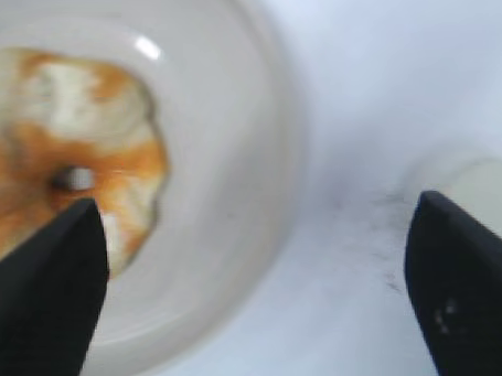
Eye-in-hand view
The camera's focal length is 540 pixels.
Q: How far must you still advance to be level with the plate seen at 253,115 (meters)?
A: The approach-axis offset between the TCP and the plate seen at 253,115 is 0.109m.
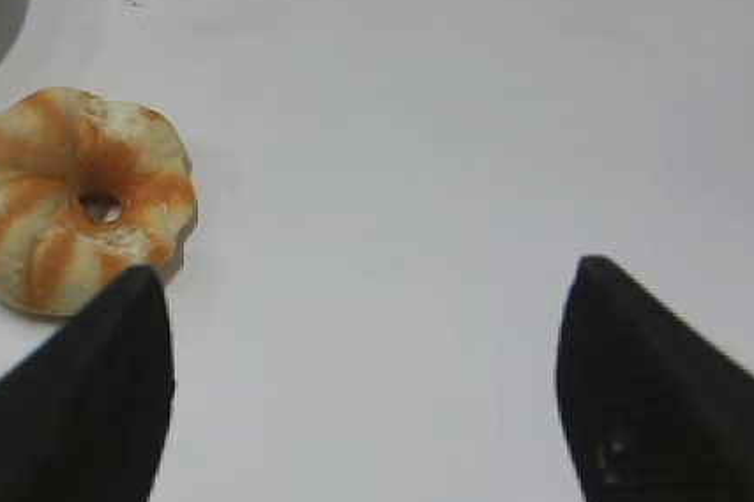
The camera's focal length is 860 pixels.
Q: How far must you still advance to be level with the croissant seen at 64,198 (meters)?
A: The approach-axis offset between the TCP and the croissant seen at 64,198 is 0.214m.
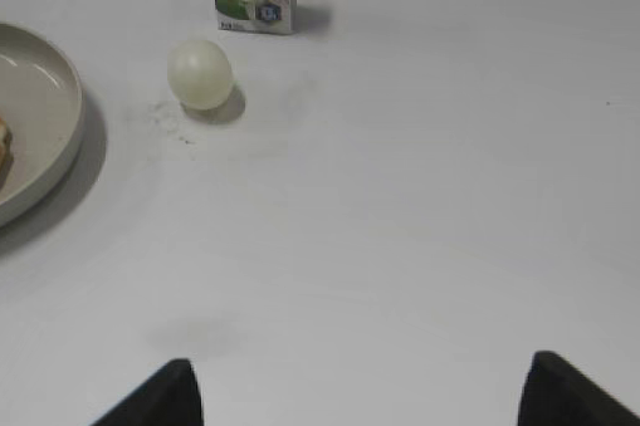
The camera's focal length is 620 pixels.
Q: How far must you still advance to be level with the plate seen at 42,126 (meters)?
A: The approach-axis offset between the TCP and the plate seen at 42,126 is 0.334m.
